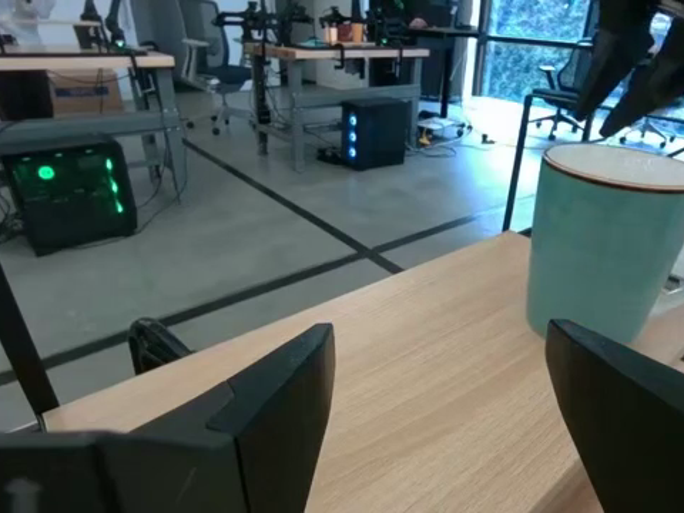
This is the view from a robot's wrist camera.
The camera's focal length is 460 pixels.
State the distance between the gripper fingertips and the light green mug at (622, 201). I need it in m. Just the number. 0.206
